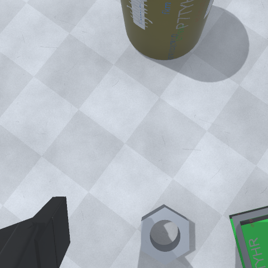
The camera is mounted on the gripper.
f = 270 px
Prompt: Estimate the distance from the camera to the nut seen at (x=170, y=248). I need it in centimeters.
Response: 21.7

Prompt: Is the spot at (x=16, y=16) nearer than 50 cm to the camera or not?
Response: Yes

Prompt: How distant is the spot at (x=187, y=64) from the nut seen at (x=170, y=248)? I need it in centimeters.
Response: 16.4

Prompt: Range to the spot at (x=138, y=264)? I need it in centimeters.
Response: 23.2

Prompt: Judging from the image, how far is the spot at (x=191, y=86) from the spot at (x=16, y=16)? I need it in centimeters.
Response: 18.3

